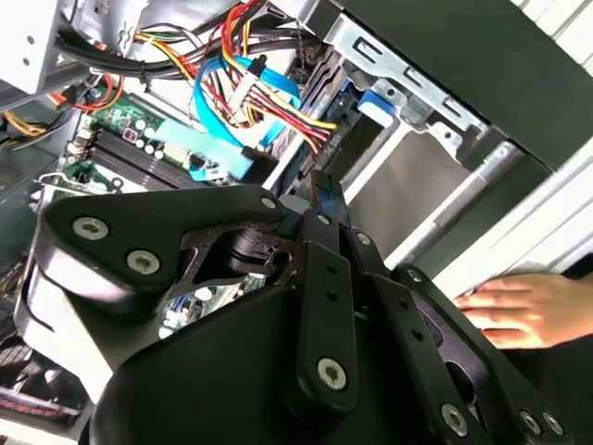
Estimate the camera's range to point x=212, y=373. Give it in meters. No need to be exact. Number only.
0.06
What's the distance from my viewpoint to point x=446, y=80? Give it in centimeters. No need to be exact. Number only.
15
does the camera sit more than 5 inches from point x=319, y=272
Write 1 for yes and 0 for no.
0
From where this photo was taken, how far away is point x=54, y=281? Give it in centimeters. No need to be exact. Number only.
7
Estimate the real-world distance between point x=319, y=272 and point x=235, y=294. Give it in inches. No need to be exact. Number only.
13
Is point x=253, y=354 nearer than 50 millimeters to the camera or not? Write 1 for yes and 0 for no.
0
